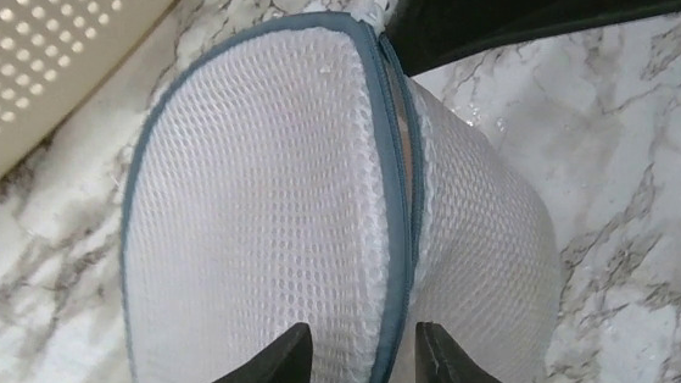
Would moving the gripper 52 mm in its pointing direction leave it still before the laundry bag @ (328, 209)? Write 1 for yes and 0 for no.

0

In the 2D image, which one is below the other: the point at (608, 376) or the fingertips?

the point at (608, 376)

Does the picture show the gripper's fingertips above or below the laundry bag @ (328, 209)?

below

